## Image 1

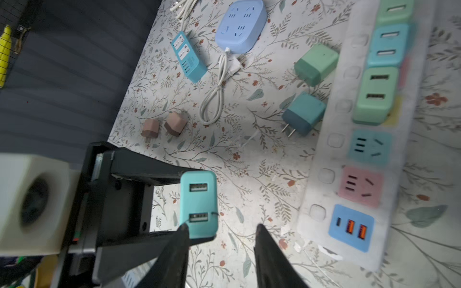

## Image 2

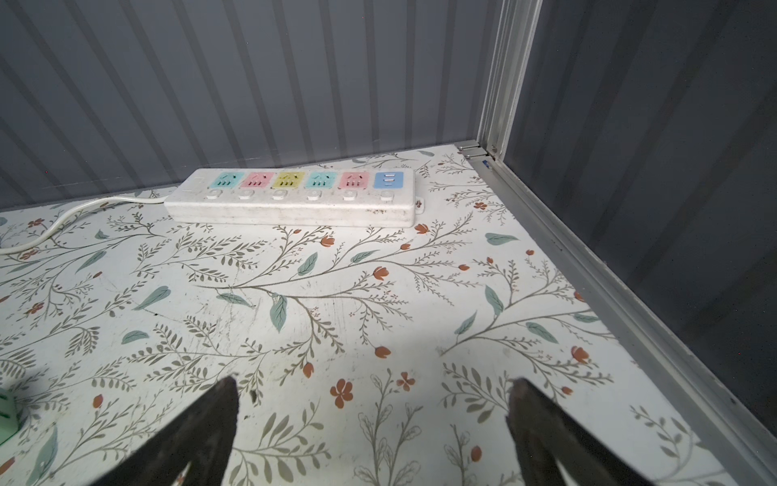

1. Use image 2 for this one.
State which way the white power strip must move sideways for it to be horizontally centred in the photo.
right
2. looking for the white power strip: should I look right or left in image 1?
right
